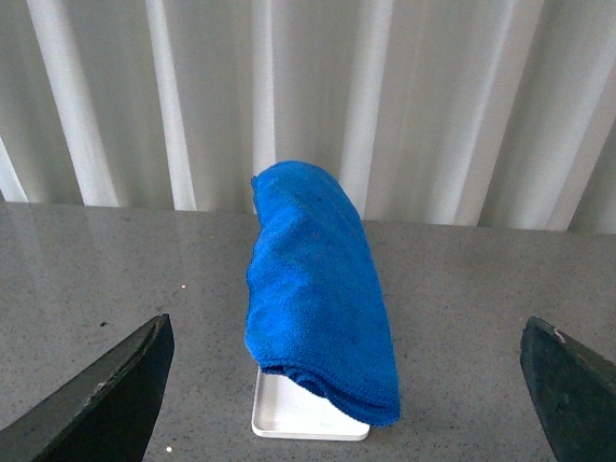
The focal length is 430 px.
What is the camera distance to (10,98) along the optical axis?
2.154ft

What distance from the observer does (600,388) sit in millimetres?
76

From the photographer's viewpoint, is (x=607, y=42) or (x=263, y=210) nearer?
(x=263, y=210)

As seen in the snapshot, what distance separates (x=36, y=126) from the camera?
0.699 meters

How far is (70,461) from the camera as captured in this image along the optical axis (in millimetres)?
62

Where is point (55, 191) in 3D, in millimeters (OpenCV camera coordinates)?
(-454, -72, 764)

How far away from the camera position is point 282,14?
557 millimetres

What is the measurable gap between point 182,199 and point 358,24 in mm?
386

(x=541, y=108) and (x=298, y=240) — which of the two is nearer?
(x=298, y=240)

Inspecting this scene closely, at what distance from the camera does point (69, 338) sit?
0.468 meters

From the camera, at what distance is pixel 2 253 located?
1.991 ft

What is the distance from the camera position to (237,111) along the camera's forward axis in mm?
673

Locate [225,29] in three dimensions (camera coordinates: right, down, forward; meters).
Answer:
(-0.115, -0.281, 0.603)

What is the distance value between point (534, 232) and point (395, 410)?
564 millimetres

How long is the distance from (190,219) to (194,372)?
33.3cm

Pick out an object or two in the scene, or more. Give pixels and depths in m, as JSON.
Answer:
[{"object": "towel", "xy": [315, 281], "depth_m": 0.333}]

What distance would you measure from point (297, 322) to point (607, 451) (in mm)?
229

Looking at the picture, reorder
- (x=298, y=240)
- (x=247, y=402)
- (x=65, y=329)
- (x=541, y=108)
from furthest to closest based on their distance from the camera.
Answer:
(x=541, y=108), (x=65, y=329), (x=247, y=402), (x=298, y=240)
